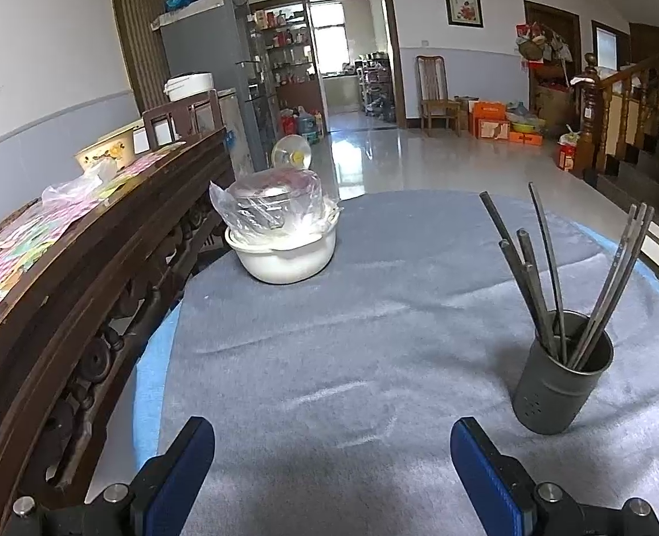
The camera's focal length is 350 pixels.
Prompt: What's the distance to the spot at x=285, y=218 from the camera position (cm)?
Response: 48.3

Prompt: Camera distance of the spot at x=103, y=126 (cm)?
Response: 169.4

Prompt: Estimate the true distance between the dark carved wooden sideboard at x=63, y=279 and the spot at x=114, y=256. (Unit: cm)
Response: 11.3

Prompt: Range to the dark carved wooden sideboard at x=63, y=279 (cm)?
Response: 32.9

